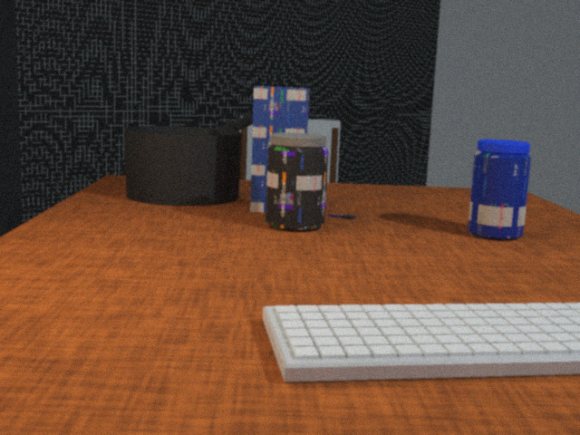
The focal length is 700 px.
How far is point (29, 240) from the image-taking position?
34.18 inches

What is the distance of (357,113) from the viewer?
5.47 m

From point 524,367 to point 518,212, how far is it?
49.3 cm

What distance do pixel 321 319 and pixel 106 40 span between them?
3.65 m

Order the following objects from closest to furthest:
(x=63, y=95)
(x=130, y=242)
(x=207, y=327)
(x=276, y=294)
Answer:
(x=207, y=327) < (x=276, y=294) < (x=130, y=242) < (x=63, y=95)

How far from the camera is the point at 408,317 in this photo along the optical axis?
584 mm

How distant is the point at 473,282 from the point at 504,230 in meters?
0.23

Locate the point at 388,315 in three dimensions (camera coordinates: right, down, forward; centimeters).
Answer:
(8.2, 8.2, 58.7)

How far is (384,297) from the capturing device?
69.4cm

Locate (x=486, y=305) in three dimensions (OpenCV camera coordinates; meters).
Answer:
(0.175, 0.079, 0.630)

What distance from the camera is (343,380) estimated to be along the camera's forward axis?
492 mm

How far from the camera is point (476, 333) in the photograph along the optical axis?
0.56 m

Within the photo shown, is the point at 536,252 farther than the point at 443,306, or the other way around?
the point at 536,252

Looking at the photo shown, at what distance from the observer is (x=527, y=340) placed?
543mm

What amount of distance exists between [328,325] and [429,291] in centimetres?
19.2

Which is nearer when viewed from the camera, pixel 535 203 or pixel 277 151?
pixel 277 151

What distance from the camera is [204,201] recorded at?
3.777 ft

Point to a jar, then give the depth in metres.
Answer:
(296, 182), 0.960 metres
